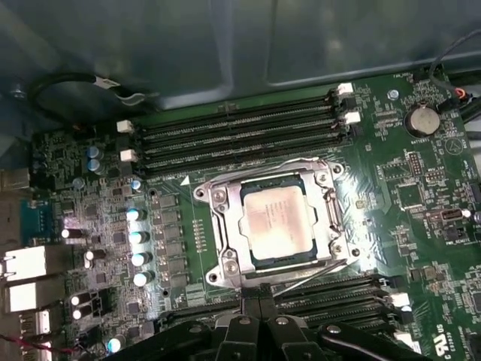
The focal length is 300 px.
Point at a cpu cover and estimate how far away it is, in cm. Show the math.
Location: (226, 226)
Edges: (214, 235), (340, 210)
Apparent size = sqrt((340 - 214)**2 + (235 - 210)**2) = 128 px
Real size ~ 8.4 cm
Depth = focal length * real size / apparent size = 300 * 8.4 / 128 = 19.7 cm
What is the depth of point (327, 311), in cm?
18.5
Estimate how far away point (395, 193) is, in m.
0.20
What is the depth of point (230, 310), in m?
0.19
